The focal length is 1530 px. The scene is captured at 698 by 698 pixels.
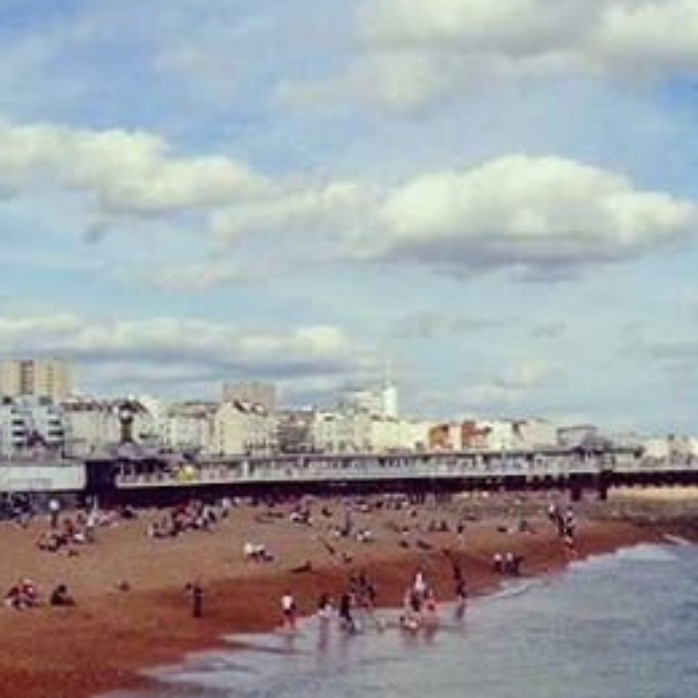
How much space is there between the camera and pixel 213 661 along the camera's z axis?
3669cm

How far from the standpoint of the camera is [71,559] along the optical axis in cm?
6168

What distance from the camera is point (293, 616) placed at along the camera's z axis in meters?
46.4

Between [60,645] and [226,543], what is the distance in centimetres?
3813

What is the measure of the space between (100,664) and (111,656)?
5.13ft

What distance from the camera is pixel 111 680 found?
32.4m

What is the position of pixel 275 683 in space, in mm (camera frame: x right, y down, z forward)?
(-1610, 7300, 33056)

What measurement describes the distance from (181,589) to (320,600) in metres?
4.78

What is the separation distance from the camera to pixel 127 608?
45.9 metres

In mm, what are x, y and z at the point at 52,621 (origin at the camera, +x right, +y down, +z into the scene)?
(-7979, 7358, 40835)

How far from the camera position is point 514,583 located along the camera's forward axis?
209 ft

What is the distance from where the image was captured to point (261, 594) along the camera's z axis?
51734 mm

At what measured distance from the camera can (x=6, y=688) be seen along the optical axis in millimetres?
29740

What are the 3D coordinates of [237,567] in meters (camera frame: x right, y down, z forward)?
(-4.50, 8.87, 61.39)

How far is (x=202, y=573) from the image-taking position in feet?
191

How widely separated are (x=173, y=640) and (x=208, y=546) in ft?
106
